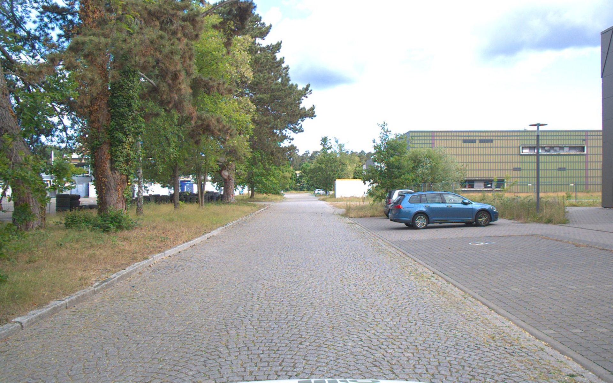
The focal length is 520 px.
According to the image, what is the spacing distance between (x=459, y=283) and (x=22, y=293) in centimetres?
691

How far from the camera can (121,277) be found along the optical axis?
9.44 meters

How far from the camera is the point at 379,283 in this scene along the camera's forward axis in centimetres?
873

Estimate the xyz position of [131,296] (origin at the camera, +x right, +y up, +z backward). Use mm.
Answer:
(-2811, -1605, -8022)

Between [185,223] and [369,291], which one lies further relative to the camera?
[185,223]

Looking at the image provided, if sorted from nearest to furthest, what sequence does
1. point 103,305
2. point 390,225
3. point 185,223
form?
point 103,305 < point 185,223 < point 390,225

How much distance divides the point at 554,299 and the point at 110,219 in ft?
38.0

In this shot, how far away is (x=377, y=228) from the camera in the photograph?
22634 mm

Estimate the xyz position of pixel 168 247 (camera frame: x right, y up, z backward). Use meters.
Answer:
(-3.77, -1.47, -13.60)

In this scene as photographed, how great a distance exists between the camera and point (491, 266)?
1100 cm

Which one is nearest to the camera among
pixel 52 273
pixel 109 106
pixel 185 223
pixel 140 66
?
pixel 52 273

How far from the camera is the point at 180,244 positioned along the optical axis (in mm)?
14502

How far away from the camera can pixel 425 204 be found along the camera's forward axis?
69.7 feet

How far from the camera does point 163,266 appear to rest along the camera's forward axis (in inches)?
429

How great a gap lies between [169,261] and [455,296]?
21.8 feet

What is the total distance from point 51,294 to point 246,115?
27067mm

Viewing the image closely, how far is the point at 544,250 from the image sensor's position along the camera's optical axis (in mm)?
13248

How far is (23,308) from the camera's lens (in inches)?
256

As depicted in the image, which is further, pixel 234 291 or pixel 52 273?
pixel 52 273

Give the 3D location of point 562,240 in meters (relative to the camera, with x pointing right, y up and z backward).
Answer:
(7.40, -1.47, -15.18)

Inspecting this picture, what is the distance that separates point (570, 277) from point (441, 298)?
10.6ft

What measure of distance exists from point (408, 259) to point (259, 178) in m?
56.1

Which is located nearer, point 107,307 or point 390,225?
point 107,307
